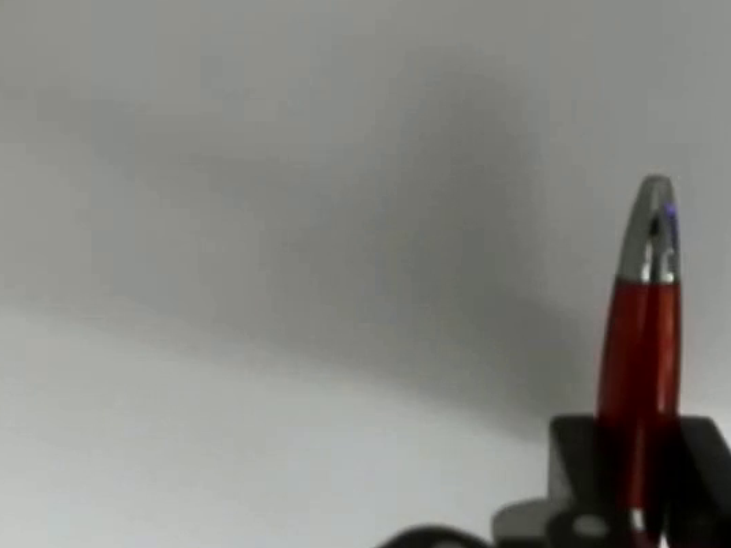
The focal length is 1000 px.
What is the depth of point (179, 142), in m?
0.175
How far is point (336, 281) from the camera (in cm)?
18.3
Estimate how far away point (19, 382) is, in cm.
19.1
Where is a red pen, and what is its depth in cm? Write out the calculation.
Pixel: (643, 326)
Edges: (601, 370), (678, 375)
Apparent size = sqrt((678 - 601)^2 + (375 - 370)^2) = 77 px
Actual size: about 1.2 cm
Distance = focal length * actual size / apparent size = 1000 * 1.2 / 77 = 15.6 cm
